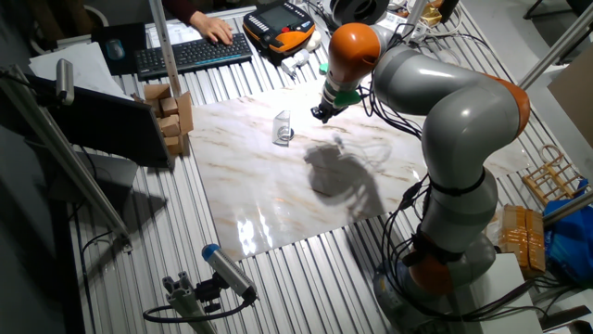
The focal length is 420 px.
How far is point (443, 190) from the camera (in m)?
0.851
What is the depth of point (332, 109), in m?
1.275
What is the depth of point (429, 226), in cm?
93.5
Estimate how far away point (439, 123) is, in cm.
75.4
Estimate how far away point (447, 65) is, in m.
0.869
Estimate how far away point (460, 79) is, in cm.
83.8
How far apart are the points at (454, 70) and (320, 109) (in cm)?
51.6
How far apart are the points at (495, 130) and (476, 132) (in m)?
0.037
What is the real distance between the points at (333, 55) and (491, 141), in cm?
46.3
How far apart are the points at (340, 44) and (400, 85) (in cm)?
21.6
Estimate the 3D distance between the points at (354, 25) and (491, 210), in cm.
52.6
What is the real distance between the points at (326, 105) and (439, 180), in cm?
52.7
